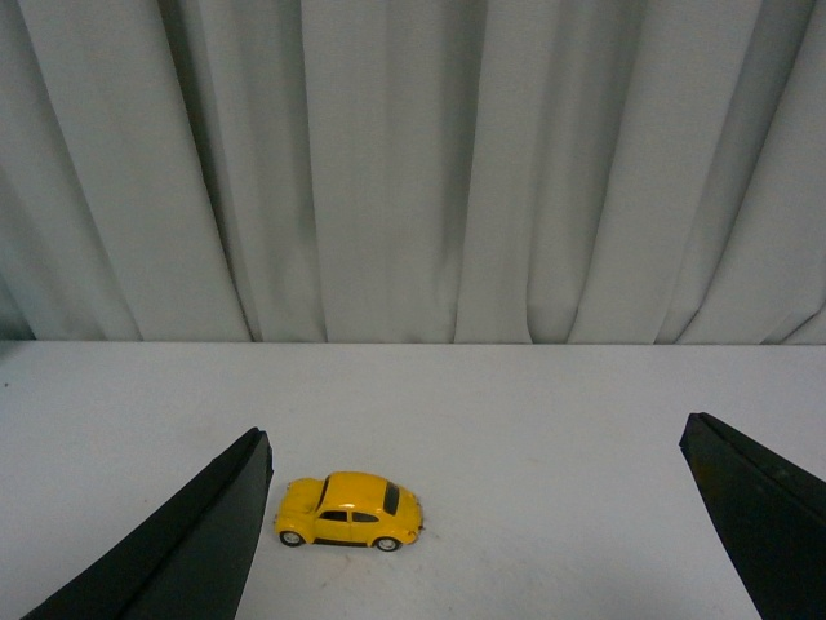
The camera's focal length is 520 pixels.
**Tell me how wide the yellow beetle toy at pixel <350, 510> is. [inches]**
Approximately 1.9 in.

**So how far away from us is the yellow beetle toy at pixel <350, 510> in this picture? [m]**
Approximately 0.351 m.

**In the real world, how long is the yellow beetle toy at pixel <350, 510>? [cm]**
Approximately 10.3 cm.

